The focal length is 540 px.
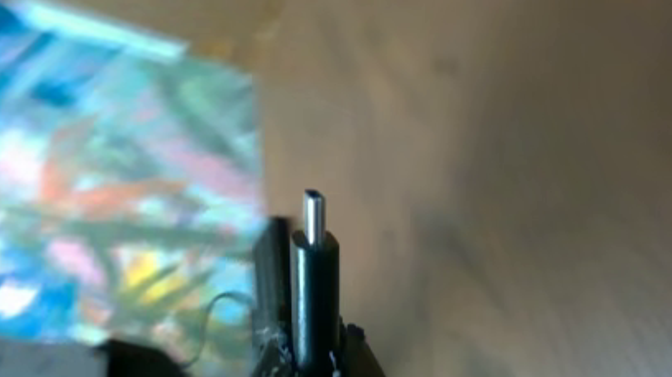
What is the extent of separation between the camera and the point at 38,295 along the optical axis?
1119 millimetres

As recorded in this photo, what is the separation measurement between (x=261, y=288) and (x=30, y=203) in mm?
657

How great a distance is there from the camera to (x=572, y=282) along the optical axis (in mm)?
237

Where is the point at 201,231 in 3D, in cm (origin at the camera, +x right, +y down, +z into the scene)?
(-27.1, 8.6, 106.2)

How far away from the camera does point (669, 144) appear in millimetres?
214

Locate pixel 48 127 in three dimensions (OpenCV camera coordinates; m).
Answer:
(-0.472, -0.100, 0.845)

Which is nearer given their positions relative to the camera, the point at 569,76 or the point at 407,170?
the point at 569,76

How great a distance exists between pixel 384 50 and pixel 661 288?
0.930 feet

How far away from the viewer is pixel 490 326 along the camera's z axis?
27.3cm

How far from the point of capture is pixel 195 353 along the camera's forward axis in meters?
1.32

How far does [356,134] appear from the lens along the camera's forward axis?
1.459 feet

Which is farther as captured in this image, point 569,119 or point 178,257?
point 178,257

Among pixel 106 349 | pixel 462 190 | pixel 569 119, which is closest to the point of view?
pixel 569 119

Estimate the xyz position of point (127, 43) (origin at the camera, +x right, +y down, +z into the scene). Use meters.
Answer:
(-0.307, -0.214, 0.766)

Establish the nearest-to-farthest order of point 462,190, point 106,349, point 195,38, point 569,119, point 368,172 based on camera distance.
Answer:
point 569,119
point 462,190
point 106,349
point 368,172
point 195,38

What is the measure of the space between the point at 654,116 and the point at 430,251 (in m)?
0.14

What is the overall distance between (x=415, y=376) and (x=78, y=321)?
1111mm

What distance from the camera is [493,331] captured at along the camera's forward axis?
0.27m

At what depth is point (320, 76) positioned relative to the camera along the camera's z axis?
1.781 feet

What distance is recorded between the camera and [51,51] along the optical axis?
0.75m

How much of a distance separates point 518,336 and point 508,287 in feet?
0.08

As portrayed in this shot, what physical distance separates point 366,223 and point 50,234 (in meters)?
0.85
